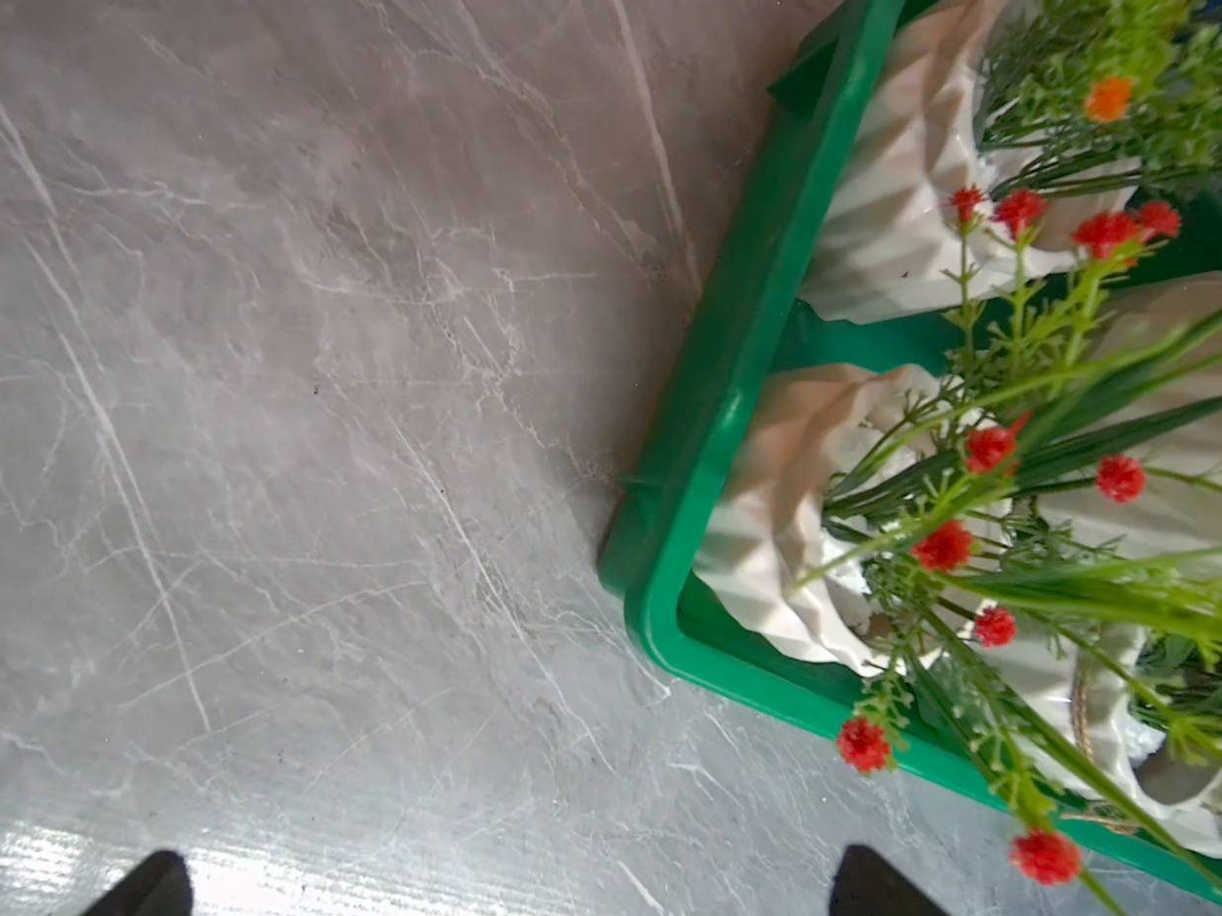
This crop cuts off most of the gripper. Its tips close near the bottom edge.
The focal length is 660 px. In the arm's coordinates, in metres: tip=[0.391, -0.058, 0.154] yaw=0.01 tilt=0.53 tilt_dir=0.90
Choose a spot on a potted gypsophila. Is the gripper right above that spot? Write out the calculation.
Potted gypsophila: pixel (1089, 81)
Where the gripper would land: (375, 644)
Error right in the image ≈ 0.139 m
Error up in the image ≈ 0.136 m
Image right, in the arm's axes = (cos(yaw), sin(yaw)) = (cos(0.01), sin(0.01)) = (1.000, 0.010)
Image up, in the arm's axes = (-sin(yaw), cos(yaw)) = (-0.010, 1.000)
Move = error right × image right + error up × image up = 0.139 × (1.000, 0.010) + 0.136 × (-0.010, 1.000) = (0.138, 0.137) m
New position = tip + move = (0.391, -0.058) + (0.138, 0.137) = (0.529, 0.079) m
Length of the move = √(0.138² + 0.137²) = 0.194 m
Lined up (within 0.02 m)? 0.194 ≥ 0.02, so no
